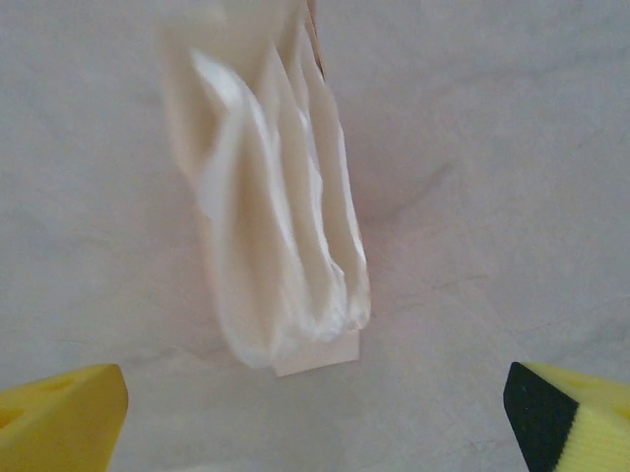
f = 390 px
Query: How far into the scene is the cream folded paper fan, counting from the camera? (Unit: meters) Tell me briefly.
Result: Roughly 0.116 m from the viewpoint.
